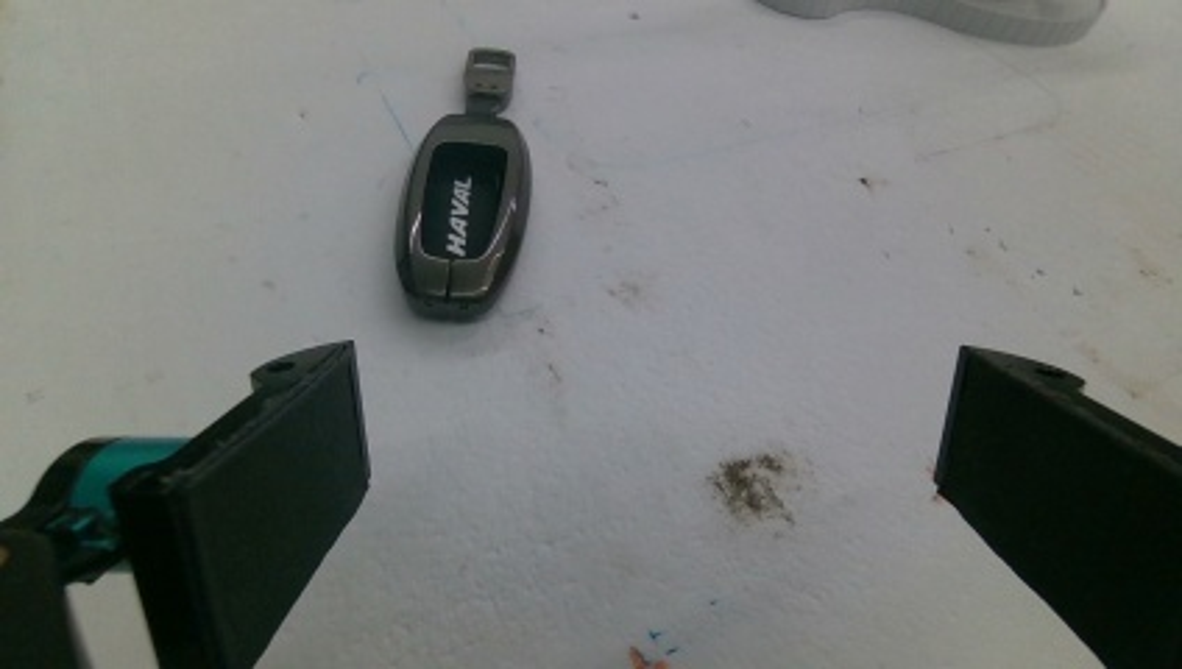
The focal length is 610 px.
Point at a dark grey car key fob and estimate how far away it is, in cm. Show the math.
Pixel: (466, 196)
Opposite edges: (411, 173), (527, 193)
Size in pixels = √((527 - 411)² + (193 - 173)²) = 118 px
Real size ≈ 3.8 cm
Depth = focal length × real size / size in pixels = 610 × 3.8 / 118 = 19.6 cm
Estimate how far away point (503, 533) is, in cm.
14.9
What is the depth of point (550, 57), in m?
0.286
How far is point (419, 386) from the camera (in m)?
0.171
